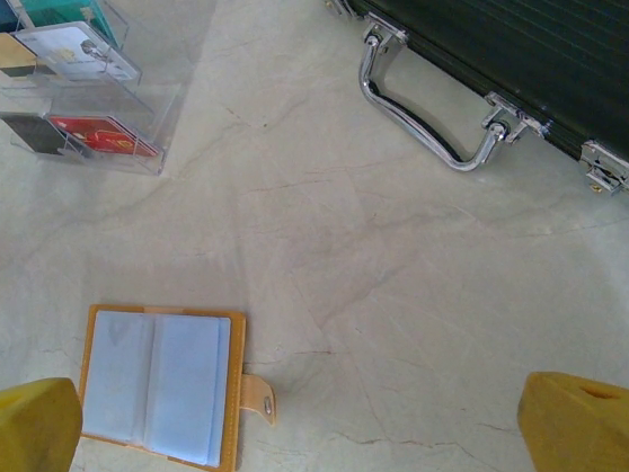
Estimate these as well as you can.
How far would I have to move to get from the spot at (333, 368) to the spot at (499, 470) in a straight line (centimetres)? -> 9.9
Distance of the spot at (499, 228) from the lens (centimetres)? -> 24.1
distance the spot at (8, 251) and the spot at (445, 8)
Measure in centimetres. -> 47.7
